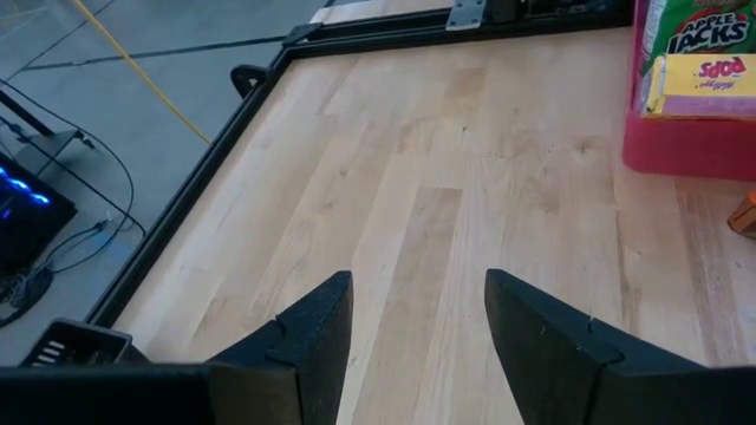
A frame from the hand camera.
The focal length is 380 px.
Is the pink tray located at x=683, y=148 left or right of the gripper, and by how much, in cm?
Right: 24.0 centimetres.
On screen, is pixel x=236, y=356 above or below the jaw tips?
Below.
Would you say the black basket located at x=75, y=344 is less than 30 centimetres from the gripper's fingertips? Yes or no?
No.
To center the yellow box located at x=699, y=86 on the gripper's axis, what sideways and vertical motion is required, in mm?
Right: 207 millimetres and up: 51 millimetres.
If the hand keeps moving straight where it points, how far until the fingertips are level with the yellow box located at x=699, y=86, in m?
0.177 metres.
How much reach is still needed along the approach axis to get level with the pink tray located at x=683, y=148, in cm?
21.9 centimetres.
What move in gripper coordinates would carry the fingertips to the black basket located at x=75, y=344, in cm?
Left: 31.3 centimetres, down: 19.0 centimetres and forward: 21.0 centimetres.
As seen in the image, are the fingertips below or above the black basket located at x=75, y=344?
Above.
